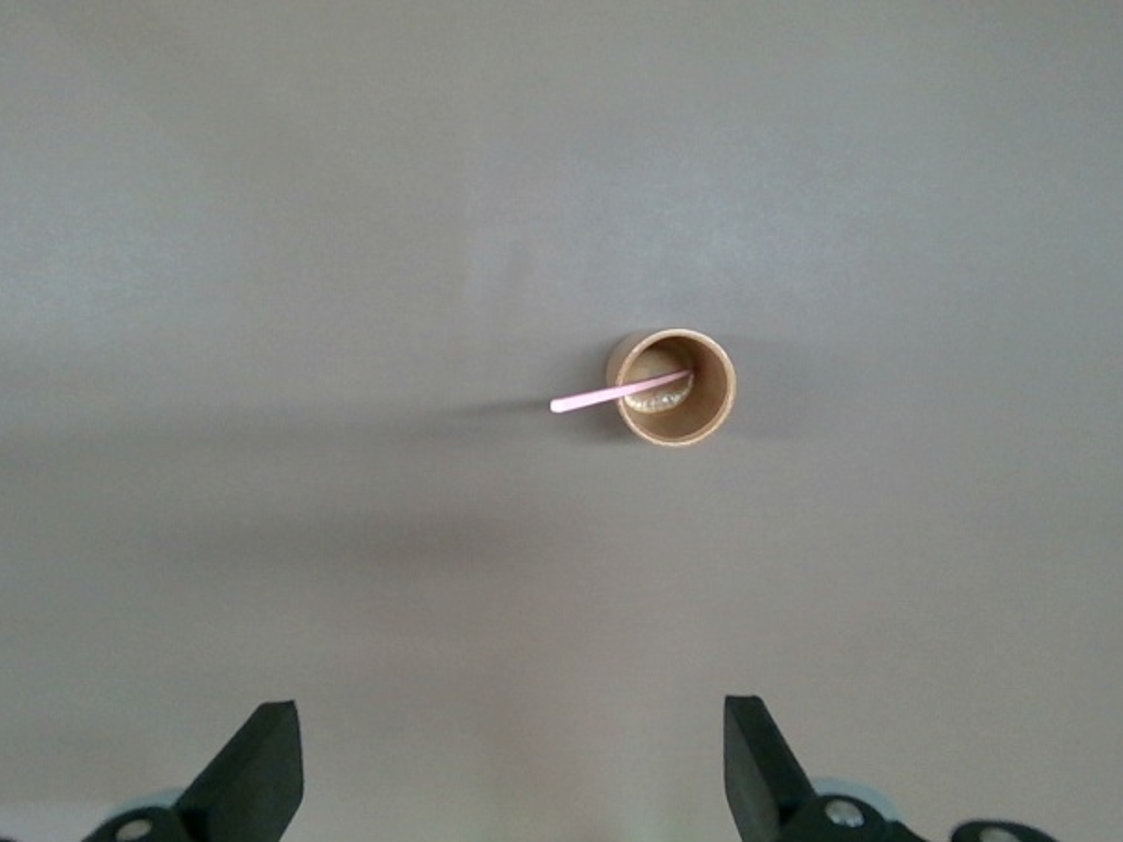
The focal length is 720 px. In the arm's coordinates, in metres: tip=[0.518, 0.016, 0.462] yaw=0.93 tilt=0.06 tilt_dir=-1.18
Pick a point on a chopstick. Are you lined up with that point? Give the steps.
Chopstick: pixel (612, 393)
Where the gripper would land: (559, 427)
Error right in the image ~ 0.041 m
Error up in the image ~ 0.035 m
Image right, in the arm's axes = (cos(yaw), sin(yaw)) = (cos(0.93), sin(0.93)) = (0.598, 0.802)
Image up, in the arm's axes = (-sin(yaw), cos(yaw)) = (-0.802, 0.598)
Move = error right * image right + error up * image up = 0.041 * (0.598, 0.802) + 0.035 * (-0.802, 0.598) = (-0.004, 0.054) m
Target = tip + move = (0.518, 0.016) + (-0.004, 0.054) = (0.514, 0.070) m
Distance to move = sqrt((-0.004)**2 + 0.054**2) = 0.054 m
Lined up (within 0.02 m)? 0.054 >= 0.02, so no
